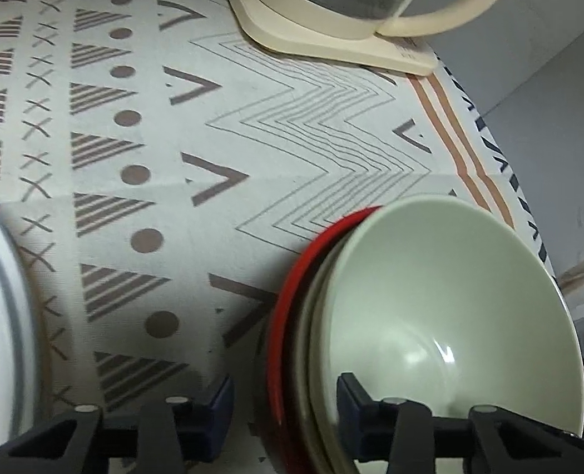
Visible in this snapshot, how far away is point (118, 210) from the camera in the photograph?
0.717 ft

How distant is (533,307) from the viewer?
0.182 m

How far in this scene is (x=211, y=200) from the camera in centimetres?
24.5

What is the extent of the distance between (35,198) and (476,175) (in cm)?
37.6

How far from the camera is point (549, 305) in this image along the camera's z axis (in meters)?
0.176

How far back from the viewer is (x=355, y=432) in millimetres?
100

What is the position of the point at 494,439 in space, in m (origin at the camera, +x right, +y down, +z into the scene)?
(0.046, 0.044, 0.076)

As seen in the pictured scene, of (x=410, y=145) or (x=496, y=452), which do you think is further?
(x=410, y=145)

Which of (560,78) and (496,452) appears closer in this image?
(496,452)

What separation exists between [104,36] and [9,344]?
0.779 ft

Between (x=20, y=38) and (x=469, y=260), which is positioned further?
(x=20, y=38)

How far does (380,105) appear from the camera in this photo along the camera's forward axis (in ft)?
1.182

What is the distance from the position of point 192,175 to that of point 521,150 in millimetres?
967

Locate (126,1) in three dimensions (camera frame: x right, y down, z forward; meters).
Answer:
(-0.139, -0.206, 0.293)

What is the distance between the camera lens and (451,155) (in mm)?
378

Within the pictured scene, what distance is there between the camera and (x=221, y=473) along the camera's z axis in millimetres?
181

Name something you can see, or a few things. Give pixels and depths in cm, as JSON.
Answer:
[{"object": "pale green bowl", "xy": [452, 318], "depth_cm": 20.4}, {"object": "red plate", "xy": [285, 335], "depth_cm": 13.5}]

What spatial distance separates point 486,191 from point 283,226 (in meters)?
0.232
